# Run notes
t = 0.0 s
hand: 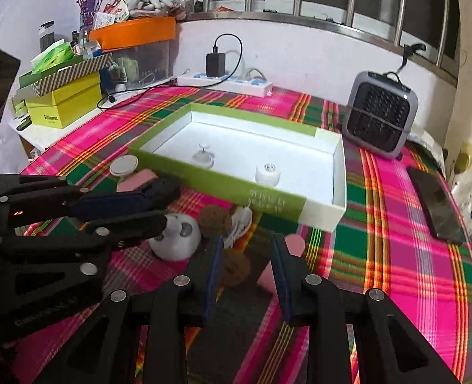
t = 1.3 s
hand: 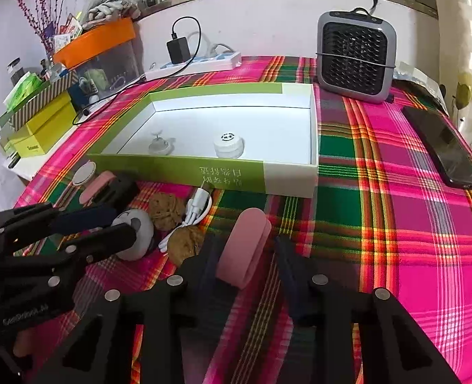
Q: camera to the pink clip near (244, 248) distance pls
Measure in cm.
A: ~11.8 cm
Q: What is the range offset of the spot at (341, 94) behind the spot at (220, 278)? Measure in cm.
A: ~15.5 cm
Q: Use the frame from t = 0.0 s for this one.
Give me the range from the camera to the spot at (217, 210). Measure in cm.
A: ~17.2 cm
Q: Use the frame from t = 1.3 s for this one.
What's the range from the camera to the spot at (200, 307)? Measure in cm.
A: ~6.9 cm
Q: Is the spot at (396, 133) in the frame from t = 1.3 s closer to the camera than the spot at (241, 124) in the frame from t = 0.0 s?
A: yes
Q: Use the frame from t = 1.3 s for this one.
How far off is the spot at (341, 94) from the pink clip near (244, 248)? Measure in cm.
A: ~28.1 cm
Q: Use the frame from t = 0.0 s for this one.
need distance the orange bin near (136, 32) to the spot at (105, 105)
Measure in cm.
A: ~21.4 cm
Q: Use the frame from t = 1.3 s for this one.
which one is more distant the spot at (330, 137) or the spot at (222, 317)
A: the spot at (330, 137)
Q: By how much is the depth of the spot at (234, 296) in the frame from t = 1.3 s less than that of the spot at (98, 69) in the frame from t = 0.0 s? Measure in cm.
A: 25.6 cm
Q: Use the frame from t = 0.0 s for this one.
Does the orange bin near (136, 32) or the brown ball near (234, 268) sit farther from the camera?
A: the orange bin
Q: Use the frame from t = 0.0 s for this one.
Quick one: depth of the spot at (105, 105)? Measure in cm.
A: ~42.6 cm
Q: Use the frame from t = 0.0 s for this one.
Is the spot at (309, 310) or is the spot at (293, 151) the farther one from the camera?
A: the spot at (293, 151)
